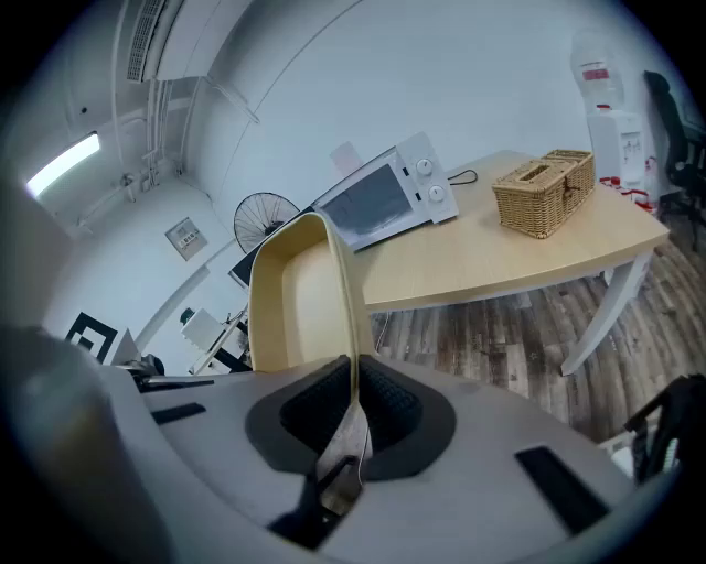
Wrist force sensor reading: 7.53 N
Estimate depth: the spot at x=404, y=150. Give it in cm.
Depth: 37.1 cm.
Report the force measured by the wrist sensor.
The wrist sensor measures a force of 7.53 N.
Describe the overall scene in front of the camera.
A gripper is holding a pale yellow, open tray-like container in a white-walled room. Behind it, a light wooden table holds a white microwave and a wicker basket. A water dispenser and a dark chair stand off to the right, and the floor has wood-look planks.
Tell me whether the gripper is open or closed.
Closed on an object
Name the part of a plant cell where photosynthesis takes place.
The chloroplast
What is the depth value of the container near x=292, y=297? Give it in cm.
It's 18.8 cm away.
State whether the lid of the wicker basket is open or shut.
Shut
